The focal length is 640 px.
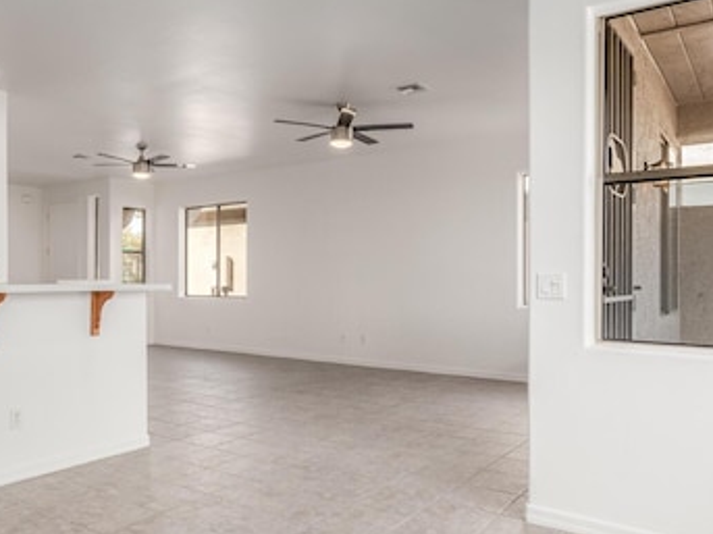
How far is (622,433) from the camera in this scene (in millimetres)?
2879

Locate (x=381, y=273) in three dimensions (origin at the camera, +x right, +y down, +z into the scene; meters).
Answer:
(0.29, 0.09, 8.30)

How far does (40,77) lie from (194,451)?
318 centimetres

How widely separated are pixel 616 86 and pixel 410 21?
1361mm

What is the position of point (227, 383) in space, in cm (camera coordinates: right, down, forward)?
(-142, 127, 685)

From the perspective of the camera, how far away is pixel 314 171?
29.1ft

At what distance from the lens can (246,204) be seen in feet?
31.7

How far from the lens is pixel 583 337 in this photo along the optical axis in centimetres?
298

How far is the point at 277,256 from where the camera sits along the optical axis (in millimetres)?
9270

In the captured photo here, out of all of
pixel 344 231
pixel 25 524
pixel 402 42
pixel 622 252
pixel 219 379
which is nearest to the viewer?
pixel 25 524

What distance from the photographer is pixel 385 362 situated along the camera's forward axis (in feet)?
27.1

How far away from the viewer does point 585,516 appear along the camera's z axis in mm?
2967

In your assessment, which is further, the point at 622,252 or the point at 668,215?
the point at 668,215

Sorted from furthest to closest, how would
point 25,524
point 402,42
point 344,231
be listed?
point 344,231 > point 402,42 > point 25,524

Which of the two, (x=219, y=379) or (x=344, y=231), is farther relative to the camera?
(x=344, y=231)

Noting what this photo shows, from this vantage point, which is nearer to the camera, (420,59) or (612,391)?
(612,391)

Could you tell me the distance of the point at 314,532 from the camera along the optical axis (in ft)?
9.47

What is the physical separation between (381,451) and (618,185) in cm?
219

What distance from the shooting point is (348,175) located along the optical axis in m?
8.57

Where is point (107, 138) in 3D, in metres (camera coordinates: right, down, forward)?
(-2.85, -1.46, 7.07)

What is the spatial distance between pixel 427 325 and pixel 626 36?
4.72 meters

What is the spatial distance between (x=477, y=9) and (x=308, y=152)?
174 inches

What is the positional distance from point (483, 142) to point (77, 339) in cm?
521
